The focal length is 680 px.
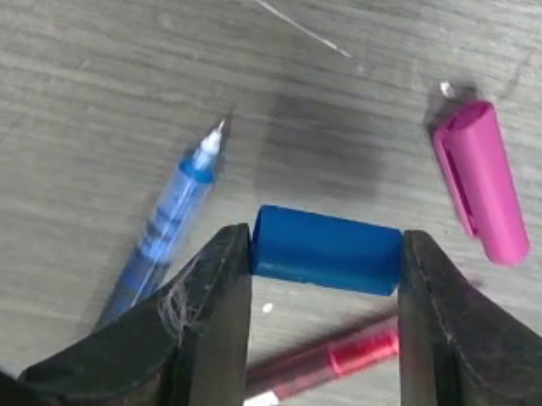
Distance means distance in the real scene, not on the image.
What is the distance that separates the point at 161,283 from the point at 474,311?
0.306 ft

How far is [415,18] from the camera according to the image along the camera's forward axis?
14.1cm

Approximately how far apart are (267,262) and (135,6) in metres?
0.059

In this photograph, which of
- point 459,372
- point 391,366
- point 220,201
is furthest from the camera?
point 391,366

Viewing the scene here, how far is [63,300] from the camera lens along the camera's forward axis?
0.178 metres

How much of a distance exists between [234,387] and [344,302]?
0.215 ft

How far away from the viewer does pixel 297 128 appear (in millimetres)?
154

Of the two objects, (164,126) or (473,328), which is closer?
(473,328)

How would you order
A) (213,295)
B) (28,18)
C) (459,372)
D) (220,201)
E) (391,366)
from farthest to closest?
(391,366) → (220,201) → (28,18) → (213,295) → (459,372)

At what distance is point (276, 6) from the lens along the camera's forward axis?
0.140 metres

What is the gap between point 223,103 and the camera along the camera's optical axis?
15.1 centimetres

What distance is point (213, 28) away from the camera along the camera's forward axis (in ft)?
0.466

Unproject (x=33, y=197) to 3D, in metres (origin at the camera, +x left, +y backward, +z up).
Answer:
(0.055, -0.163, 0.001)

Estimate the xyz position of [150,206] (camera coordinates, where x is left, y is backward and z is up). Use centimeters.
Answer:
(2.8, -16.4, -0.1)

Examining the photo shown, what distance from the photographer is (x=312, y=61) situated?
14.6cm

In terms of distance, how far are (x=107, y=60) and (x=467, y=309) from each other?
9.1cm

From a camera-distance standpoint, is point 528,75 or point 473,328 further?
point 528,75

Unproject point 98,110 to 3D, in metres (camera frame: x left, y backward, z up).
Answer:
(0.038, -0.152, 0.020)

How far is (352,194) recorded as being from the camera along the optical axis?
163mm

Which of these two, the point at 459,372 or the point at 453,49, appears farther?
the point at 453,49

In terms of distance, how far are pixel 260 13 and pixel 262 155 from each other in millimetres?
33

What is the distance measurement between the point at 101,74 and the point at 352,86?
0.177 feet

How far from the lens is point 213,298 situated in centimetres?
10.3
